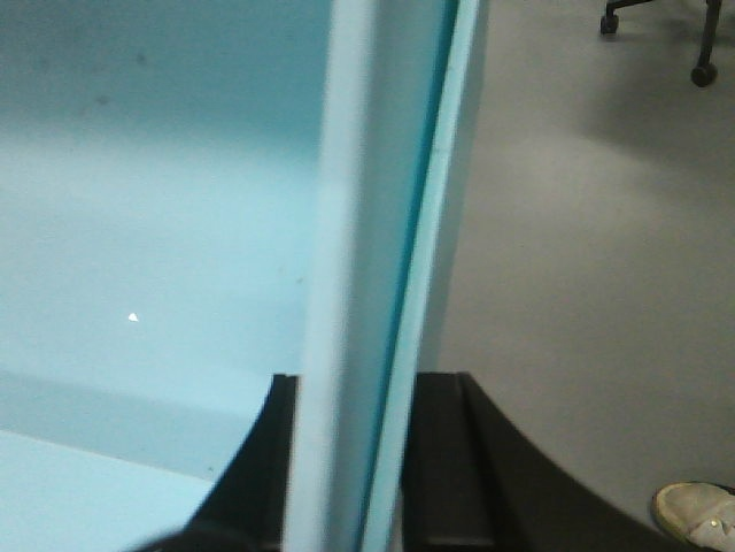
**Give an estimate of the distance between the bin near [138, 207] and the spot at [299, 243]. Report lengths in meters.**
About 0.060 m apart.

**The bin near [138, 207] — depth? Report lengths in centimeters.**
About 20.9 cm.

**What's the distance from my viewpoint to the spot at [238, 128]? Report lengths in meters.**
Estimated at 0.202 m.

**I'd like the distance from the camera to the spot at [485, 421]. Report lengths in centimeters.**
It's roughly 9.4 cm from the lens.

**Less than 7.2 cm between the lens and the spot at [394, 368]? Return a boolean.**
False

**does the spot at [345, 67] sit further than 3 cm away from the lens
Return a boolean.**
True

